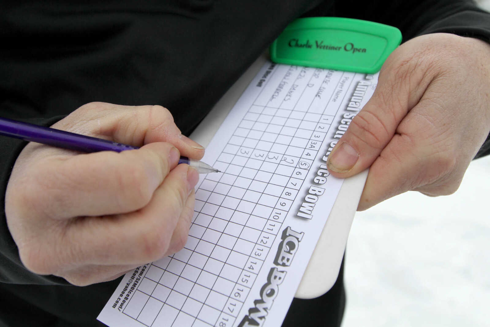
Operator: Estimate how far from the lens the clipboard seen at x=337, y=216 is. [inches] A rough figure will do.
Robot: 8 in
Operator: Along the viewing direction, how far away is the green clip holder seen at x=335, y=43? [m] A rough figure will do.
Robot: 0.28 m
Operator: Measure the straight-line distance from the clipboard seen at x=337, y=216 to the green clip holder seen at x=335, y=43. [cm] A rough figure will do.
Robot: 14 cm
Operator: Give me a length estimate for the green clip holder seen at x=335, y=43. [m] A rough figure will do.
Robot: 0.09 m
